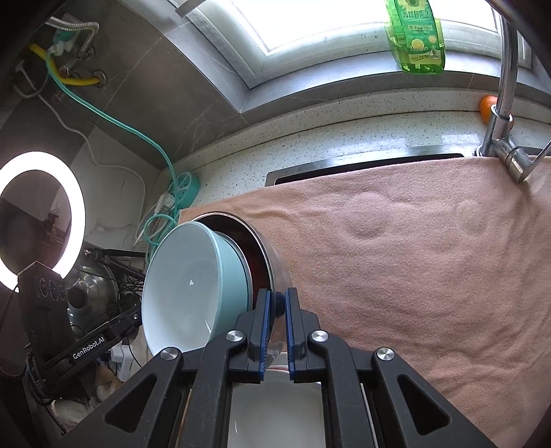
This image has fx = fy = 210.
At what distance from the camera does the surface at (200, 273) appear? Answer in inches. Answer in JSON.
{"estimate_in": 6.3}
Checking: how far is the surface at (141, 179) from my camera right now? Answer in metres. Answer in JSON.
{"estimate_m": 0.523}
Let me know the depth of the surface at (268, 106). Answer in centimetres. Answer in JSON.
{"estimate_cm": 36.0}
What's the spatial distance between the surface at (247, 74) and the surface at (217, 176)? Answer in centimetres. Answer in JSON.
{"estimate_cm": 26.2}
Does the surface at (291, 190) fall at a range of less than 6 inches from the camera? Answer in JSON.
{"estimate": false}
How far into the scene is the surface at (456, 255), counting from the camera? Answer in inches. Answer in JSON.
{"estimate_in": 6.6}
